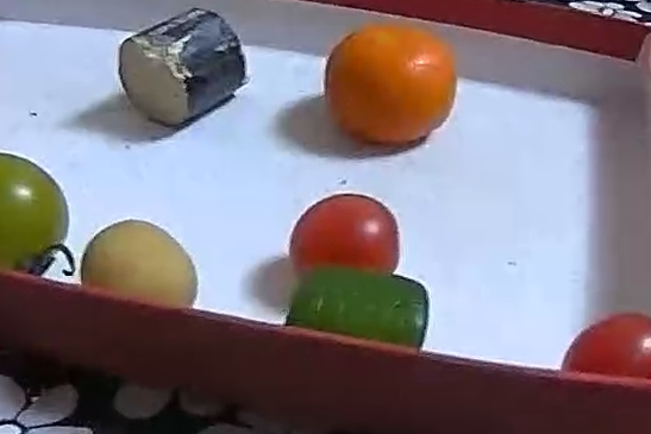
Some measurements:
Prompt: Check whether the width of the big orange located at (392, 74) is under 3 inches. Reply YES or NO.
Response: YES

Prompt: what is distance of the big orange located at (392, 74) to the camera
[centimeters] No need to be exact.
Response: 28 centimeters

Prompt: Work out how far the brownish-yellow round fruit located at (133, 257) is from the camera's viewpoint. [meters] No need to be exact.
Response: 0.21 meters

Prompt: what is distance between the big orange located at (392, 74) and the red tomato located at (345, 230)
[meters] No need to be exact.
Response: 0.08 meters

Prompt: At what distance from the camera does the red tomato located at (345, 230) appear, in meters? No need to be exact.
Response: 0.22 meters

